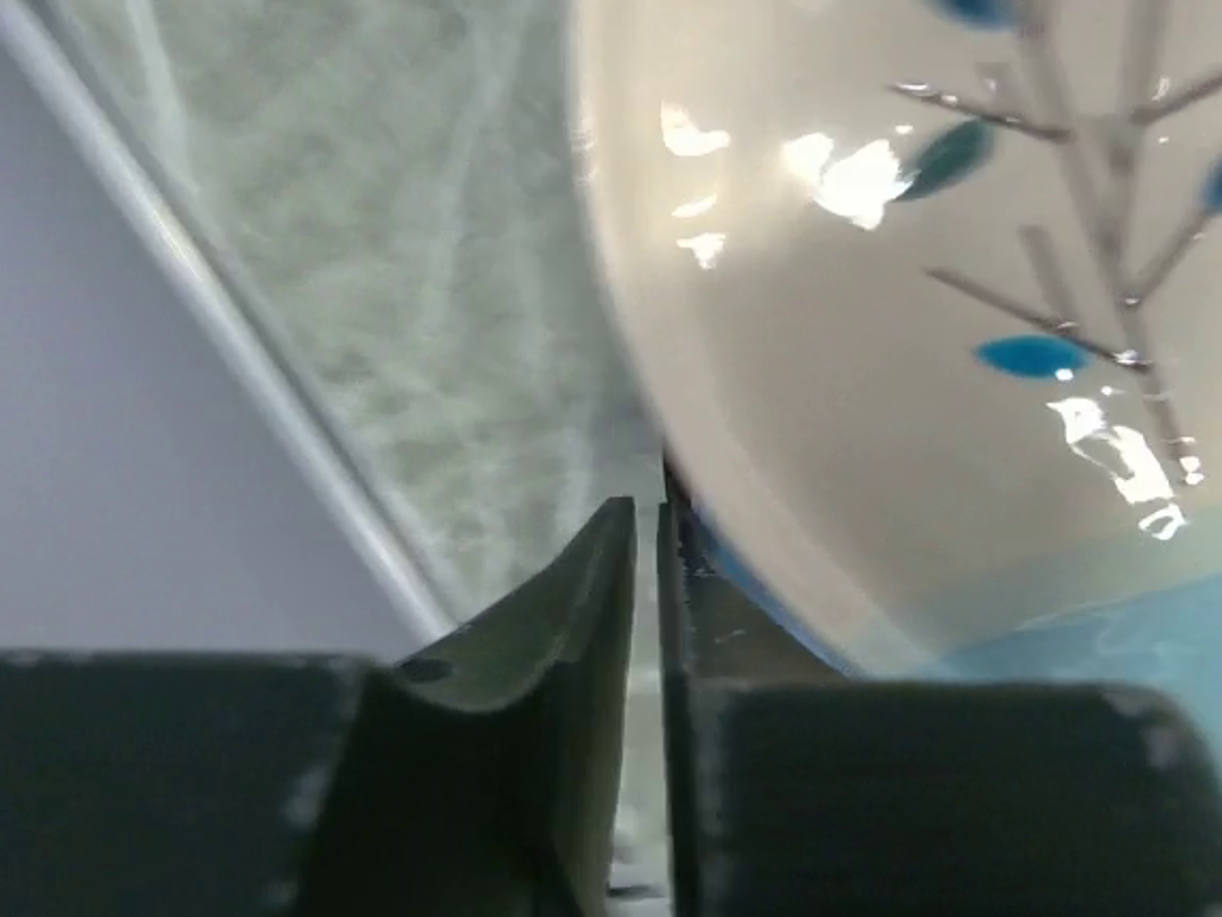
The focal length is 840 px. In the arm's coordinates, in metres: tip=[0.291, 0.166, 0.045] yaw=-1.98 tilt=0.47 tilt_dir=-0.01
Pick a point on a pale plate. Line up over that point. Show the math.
Pale plate: at (926, 404)
Spot straight below the gripper: (673, 465)
Offset right in the picture ≈ 0.049 m
Offset up in the picture ≈ 0.013 m
Picture right, in the arm's axes = (cos(yaw), sin(yaw)) = (cos(-1.98), sin(-1.98)) = (-0.398, -0.917)
Picture up, in the arm's axes = (-sin(yaw), cos(yaw)) = (0.917, -0.398)
Move = offset right · picture right + offset up · picture up = 0.049 · (-0.398, -0.917) + 0.013 · (0.917, -0.398) = (-0.008, -0.050) m
Target = tip + move = (0.291, 0.166) + (-0.008, -0.050) = (0.283, 0.116) m
Distance to move = √((-0.008)² + (-0.050)²) = 0.051 m
Already lined up (within 0.02 m)? 0.051 ≥ 0.02, so no
